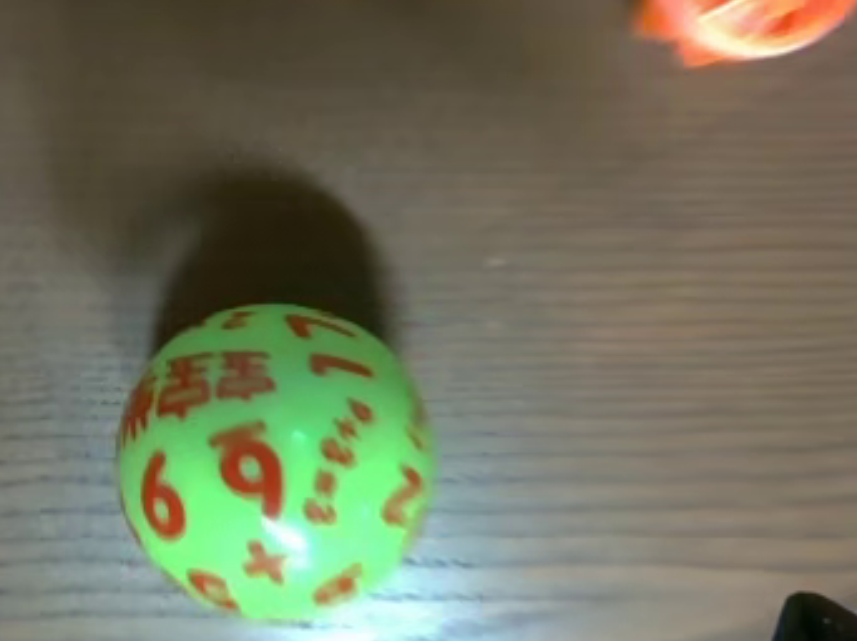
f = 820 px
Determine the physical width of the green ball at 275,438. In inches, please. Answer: 2.4
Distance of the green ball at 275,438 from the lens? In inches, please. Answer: 5.7
